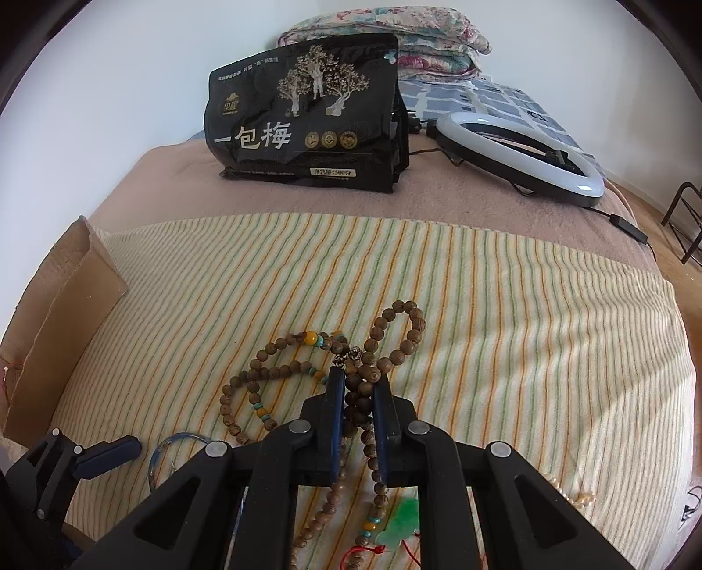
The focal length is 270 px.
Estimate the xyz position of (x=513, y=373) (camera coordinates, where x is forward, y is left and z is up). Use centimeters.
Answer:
(12.9, -9.1, -3.9)

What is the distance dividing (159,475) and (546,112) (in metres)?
1.183

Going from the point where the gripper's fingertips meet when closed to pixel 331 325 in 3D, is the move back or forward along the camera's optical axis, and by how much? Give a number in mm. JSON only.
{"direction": "forward", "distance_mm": 29}

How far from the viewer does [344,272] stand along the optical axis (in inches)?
7.11

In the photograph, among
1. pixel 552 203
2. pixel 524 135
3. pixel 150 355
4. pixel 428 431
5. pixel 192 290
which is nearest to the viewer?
pixel 428 431

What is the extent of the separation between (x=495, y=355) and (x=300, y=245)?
15.6 centimetres

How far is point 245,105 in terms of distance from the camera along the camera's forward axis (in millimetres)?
218

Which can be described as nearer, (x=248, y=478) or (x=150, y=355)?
(x=248, y=478)

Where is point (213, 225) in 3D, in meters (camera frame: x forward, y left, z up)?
(0.230, 0.137, 0.078)

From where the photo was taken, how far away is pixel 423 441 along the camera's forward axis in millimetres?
68

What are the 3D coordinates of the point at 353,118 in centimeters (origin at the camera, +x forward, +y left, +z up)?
(19.3, 0.0, 16.1)

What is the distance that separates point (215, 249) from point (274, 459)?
7.88 inches

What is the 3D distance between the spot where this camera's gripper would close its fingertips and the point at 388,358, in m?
0.021

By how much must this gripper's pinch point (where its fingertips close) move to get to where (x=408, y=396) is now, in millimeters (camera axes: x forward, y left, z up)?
(2, -27, -11)

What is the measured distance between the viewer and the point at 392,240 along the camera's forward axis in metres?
0.193

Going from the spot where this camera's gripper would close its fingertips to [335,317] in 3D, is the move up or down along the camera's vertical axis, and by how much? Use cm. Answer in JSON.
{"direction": "up", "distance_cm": 2.9}

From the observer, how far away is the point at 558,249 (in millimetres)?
177

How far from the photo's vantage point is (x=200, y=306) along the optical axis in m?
0.177

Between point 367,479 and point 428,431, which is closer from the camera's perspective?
point 428,431

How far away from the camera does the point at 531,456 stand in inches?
4.04

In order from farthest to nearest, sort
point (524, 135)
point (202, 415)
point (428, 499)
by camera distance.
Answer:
point (524, 135)
point (202, 415)
point (428, 499)

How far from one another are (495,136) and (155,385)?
0.523 m

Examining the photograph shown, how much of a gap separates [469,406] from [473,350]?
0.032 m

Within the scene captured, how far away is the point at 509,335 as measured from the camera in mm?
142

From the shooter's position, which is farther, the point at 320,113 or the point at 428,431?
the point at 320,113

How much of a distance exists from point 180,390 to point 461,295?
19.1 cm

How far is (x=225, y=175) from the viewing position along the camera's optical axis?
0.300m
